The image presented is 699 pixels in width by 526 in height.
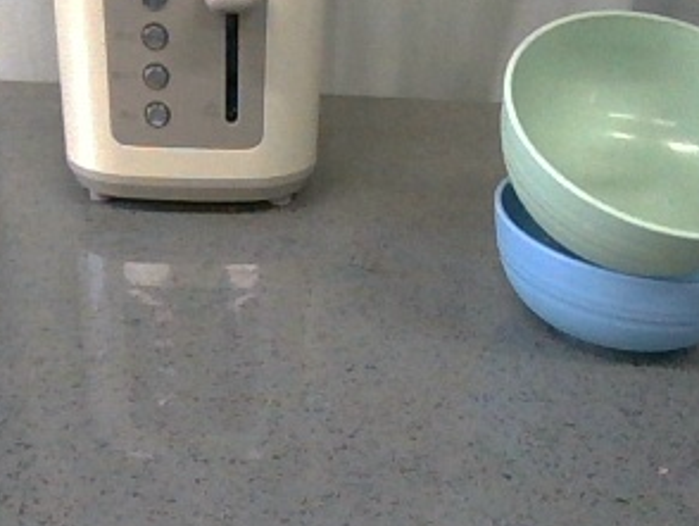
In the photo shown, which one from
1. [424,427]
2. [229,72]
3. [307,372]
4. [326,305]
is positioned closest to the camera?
[424,427]

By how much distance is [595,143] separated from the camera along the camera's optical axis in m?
0.485

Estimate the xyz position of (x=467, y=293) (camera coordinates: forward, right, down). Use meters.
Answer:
(0.500, 0.060, 0.017)

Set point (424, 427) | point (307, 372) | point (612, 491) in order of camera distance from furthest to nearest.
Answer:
1. point (307, 372)
2. point (424, 427)
3. point (612, 491)

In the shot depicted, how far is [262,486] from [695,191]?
0.259 meters

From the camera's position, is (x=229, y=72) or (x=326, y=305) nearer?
(x=326, y=305)

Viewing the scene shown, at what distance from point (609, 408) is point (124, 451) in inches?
8.14

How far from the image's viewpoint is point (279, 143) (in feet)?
1.806

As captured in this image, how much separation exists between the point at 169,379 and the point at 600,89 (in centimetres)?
25.3

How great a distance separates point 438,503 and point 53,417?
159 millimetres

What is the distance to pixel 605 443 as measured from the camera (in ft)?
1.276

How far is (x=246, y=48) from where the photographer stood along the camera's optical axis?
0.521m

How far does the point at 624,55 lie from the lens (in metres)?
0.482

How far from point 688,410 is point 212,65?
29.8cm

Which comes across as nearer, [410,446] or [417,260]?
[410,446]

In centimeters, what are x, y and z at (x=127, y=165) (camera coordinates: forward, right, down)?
(54.4, -12.7, -5.5)

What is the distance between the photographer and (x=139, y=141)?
53.8 cm

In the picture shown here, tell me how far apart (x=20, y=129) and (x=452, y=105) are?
1.146ft

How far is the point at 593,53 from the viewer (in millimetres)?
478

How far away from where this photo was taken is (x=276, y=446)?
37.2cm

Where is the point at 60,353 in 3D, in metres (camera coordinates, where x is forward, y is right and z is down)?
(0.424, -0.132, 0.041)

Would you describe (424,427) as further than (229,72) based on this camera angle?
No

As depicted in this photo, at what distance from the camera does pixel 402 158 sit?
0.692m
